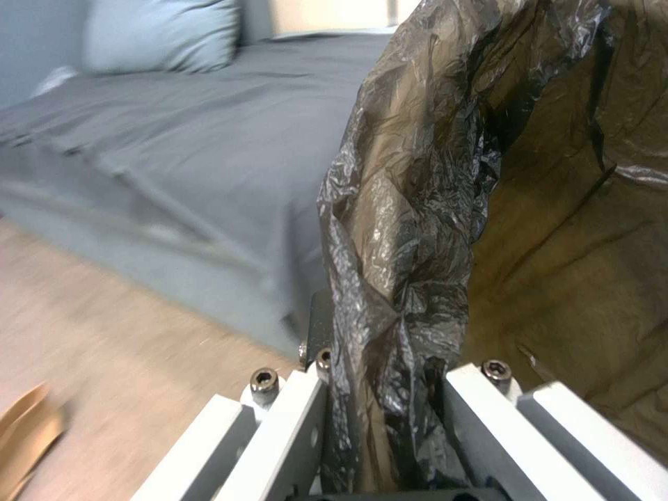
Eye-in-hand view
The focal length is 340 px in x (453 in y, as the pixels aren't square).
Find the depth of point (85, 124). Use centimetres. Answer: 75.5 cm
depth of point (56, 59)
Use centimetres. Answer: 116.1 cm
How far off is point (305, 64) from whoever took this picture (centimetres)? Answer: 86.1 cm
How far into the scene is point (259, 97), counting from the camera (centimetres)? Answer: 73.4 cm
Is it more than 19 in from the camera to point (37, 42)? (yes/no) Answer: yes
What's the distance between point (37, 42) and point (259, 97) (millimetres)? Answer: 960 mm
